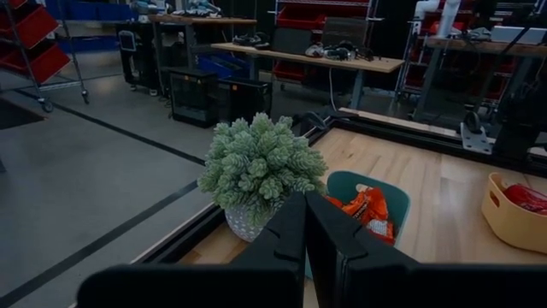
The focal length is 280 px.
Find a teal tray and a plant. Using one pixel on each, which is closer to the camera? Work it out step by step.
Teal tray: at (344, 180), depth ≈ 38.2 cm
Plant: at (262, 165), depth ≈ 27.2 cm
Comparison: 27.2 < 38.2
Closer to the camera: plant
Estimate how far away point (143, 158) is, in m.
2.213
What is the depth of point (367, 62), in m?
2.359
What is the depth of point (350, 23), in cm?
291.1
